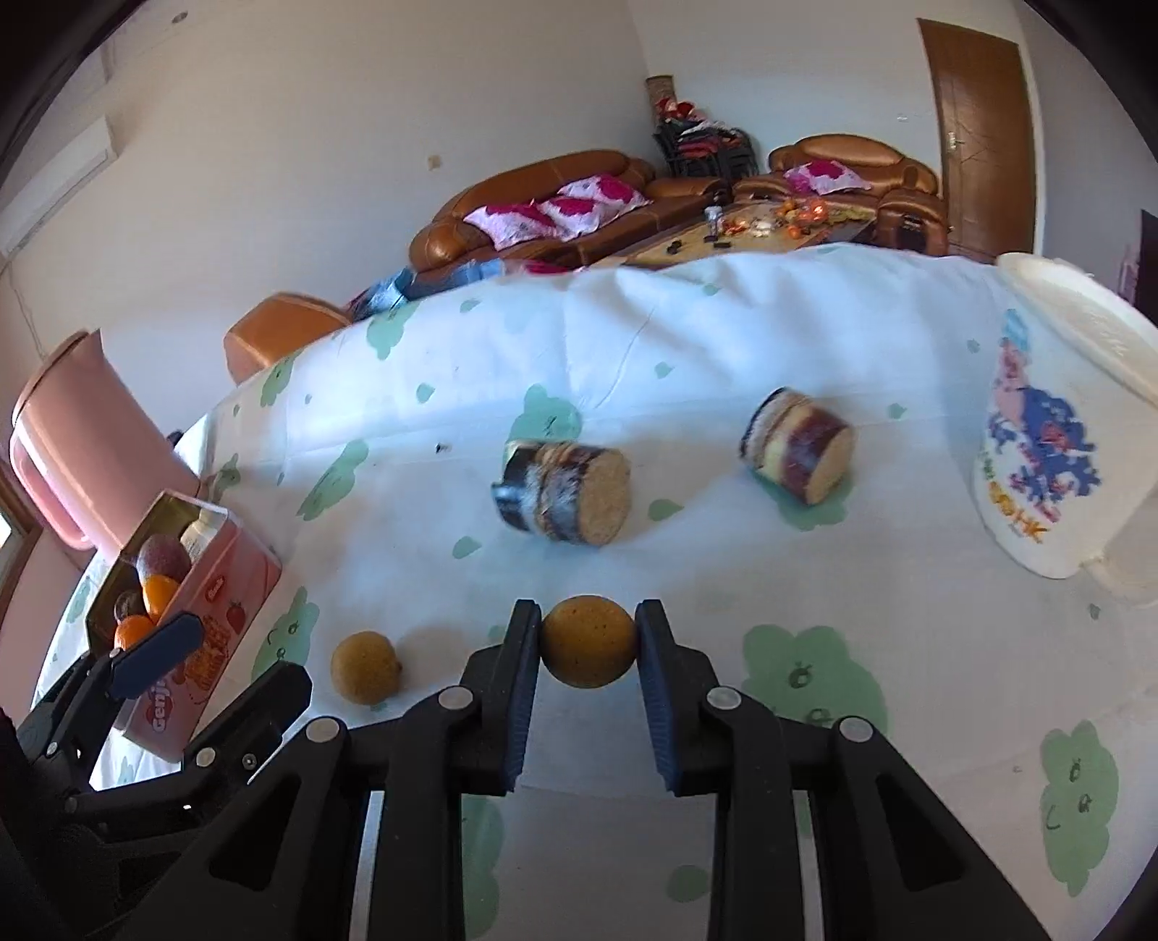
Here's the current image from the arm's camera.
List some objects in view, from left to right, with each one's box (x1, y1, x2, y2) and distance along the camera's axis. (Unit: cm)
1. brown leather sofa: [409, 150, 726, 278], 203.4 cm
2. pink and white pillow: [464, 203, 563, 250], 194.3 cm
3. pink and white pillow: [536, 195, 621, 241], 209.8 cm
4. pink and white pillow: [558, 174, 650, 214], 232.6 cm
5. wooden coffee table: [593, 201, 875, 269], 141.0 cm
6. pink and white pillow: [785, 159, 872, 195], 209.0 cm

